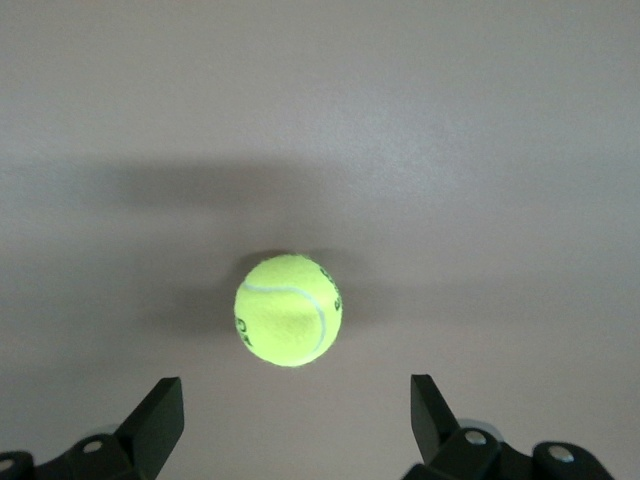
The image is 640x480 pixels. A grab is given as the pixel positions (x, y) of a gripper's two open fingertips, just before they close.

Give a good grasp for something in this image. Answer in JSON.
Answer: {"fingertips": [[220, 299], [356, 310]]}

